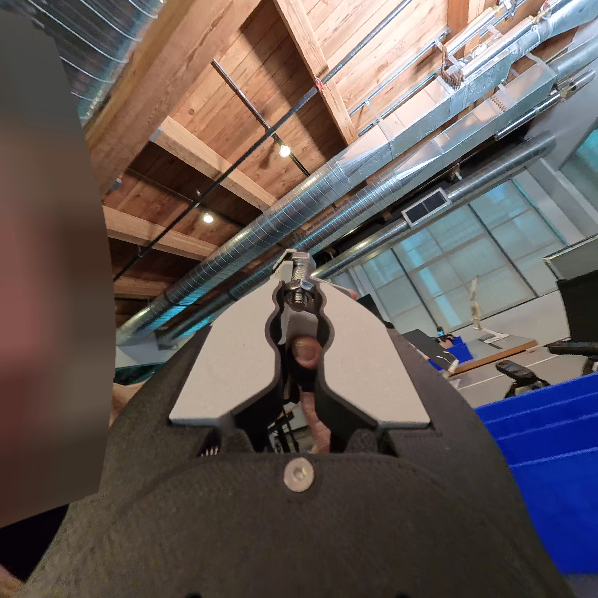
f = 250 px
[request] Tell me the distance from the viewpoint to the threaded bolt at column 300, row 268.
[reply] 0.5ft.
[request] Depth of pixel column 132, row 254 from the viewer?
[reply] 11.1ft.
[request] How far is pixel column 538, row 100 from me, looking through this camera?
[reply] 9.1ft.
[request] Let me know the depth of pixel column 194, row 436.
[reply] 0.2ft.
[request] How far are the threaded bolt at column 300, row 268 and pixel column 394, row 4 from each other?
[reply] 10.4ft.
[request] Quick one: depth of pixel column 98, row 84?
[reply] 4.1ft.
